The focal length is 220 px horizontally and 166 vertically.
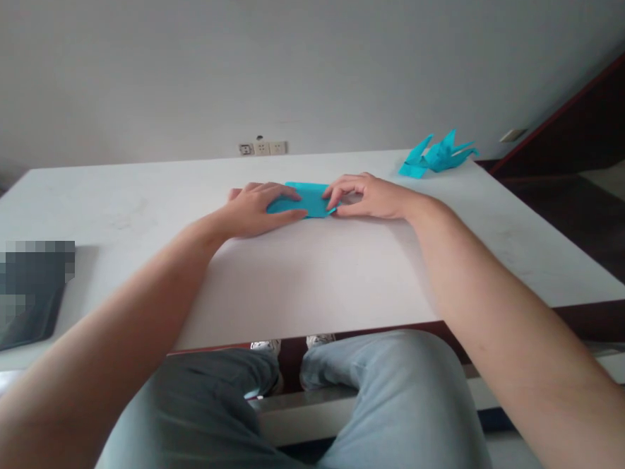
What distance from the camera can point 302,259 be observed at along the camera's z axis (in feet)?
0.97

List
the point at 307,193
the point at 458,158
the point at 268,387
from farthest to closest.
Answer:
the point at 268,387 > the point at 458,158 > the point at 307,193

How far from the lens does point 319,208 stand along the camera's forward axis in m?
0.36

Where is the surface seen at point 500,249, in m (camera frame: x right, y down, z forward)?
(0.271, 0.030, 0.341)

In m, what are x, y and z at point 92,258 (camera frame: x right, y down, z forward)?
(-0.299, 0.042, 0.269)

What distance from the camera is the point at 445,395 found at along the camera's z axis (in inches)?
12.81

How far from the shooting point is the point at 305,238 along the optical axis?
0.32 metres

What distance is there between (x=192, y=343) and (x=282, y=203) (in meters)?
0.28

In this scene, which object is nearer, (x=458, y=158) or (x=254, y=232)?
(x=254, y=232)

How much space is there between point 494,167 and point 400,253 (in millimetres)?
1651

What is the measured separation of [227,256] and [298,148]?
1116 millimetres

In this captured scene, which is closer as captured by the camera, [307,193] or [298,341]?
[307,193]

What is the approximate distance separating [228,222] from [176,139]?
1181 millimetres

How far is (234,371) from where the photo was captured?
489 mm

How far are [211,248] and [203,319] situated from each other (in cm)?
10.7

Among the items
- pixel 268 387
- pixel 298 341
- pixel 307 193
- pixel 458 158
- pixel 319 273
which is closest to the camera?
pixel 319 273

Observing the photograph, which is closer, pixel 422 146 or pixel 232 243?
pixel 232 243

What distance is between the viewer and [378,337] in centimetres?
48.7

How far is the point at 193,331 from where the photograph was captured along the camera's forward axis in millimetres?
218

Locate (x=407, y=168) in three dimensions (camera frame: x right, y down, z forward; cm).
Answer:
(17.5, -16.2, 43.9)

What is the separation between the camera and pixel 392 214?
0.31 m

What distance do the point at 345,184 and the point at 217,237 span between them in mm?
207

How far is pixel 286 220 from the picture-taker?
0.30 m
